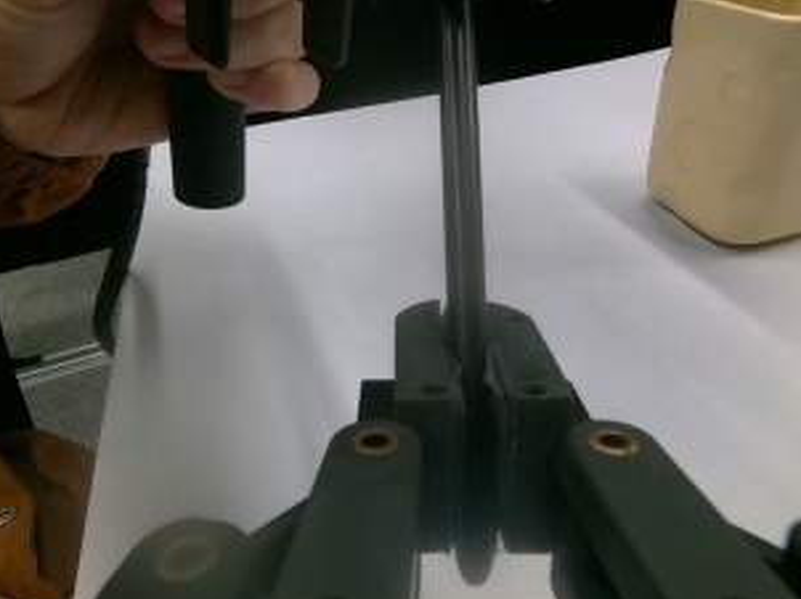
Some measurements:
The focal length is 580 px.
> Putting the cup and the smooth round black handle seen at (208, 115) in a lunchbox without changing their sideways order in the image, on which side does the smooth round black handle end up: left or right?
Left.
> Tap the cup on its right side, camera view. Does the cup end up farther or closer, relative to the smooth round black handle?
Closer.
